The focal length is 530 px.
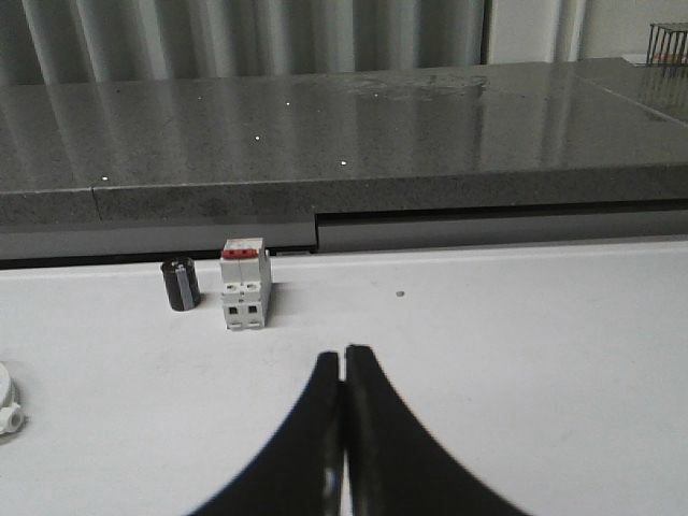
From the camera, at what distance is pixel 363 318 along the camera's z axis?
0.492 metres

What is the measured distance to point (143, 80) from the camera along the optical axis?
1112 millimetres

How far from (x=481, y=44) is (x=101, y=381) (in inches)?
37.89

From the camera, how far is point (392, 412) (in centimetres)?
8.6

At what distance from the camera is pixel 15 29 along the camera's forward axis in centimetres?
106.4

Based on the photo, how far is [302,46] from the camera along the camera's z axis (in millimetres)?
1079

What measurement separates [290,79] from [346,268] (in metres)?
0.573

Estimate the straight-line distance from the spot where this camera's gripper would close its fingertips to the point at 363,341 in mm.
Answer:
351

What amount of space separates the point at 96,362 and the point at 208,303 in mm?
112

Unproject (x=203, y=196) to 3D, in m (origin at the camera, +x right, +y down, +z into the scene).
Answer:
(-0.142, -0.051, 0.550)

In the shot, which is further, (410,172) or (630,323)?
(410,172)

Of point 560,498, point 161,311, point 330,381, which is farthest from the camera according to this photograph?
point 161,311

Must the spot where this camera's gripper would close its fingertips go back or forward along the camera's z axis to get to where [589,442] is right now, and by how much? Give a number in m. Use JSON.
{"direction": "forward", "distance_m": 0.243}

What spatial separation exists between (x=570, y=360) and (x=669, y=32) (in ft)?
2.659

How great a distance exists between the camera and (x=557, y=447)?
0.356 m

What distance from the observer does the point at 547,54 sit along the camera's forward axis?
106.9 centimetres

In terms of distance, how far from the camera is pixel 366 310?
503 millimetres

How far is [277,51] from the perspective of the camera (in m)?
1.064

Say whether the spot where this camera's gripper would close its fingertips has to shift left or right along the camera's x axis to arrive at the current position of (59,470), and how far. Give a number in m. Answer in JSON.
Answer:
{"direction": "left", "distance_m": 0.191}

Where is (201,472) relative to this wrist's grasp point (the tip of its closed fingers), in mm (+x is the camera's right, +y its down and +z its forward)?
(-95, 118, 235)

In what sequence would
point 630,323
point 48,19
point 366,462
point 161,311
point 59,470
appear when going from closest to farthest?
point 366,462
point 59,470
point 630,323
point 161,311
point 48,19

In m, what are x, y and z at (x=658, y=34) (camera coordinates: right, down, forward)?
(0.593, -0.393, 0.994)

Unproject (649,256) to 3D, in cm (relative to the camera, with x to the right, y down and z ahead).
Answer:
(32.9, 1.1, 56.8)

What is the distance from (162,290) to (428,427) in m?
0.311

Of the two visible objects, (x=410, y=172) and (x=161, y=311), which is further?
(x=410, y=172)

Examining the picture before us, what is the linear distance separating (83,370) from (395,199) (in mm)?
330

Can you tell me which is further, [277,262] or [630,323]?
[277,262]
